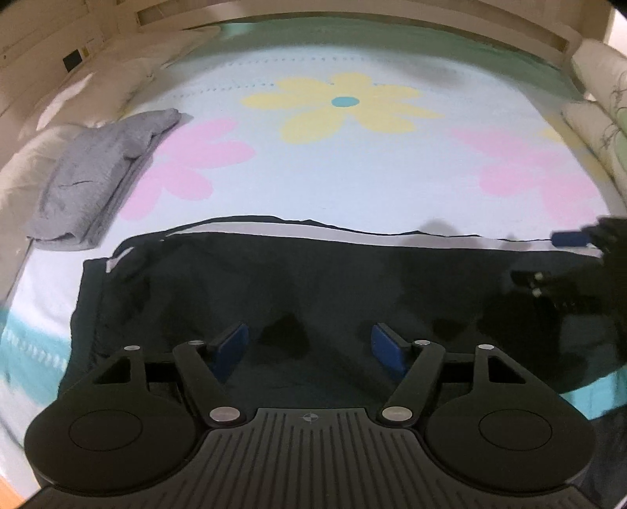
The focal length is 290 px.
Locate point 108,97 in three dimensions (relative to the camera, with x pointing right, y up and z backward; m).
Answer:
(-0.472, 0.355, -0.470)

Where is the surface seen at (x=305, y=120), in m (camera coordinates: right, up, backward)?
(-0.010, 0.197, -0.405)

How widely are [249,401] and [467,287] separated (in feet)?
0.755

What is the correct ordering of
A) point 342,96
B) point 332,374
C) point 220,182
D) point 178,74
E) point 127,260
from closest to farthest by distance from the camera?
point 332,374, point 127,260, point 220,182, point 342,96, point 178,74

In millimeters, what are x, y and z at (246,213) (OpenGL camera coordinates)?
(-73, 41, -316)

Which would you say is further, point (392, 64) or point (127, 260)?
point (392, 64)

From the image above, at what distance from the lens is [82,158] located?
36.2cm

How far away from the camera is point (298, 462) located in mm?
46

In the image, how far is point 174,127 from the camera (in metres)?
0.427

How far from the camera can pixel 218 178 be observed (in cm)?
34.9

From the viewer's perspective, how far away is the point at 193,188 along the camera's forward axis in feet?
1.130

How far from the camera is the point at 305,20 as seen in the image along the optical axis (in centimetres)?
69.3

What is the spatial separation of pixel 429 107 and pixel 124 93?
0.664m

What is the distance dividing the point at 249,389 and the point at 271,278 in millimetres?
106

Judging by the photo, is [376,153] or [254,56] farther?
[254,56]

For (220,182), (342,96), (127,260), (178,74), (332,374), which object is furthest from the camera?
(178,74)

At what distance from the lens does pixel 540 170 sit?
0.340 m

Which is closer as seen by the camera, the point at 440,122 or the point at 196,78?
the point at 440,122

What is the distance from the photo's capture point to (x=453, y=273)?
26.2 cm

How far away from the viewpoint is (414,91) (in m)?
0.448

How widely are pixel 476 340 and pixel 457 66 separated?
64.4 centimetres

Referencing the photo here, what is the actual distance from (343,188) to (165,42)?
780 millimetres

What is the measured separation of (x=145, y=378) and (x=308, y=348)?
17.9cm
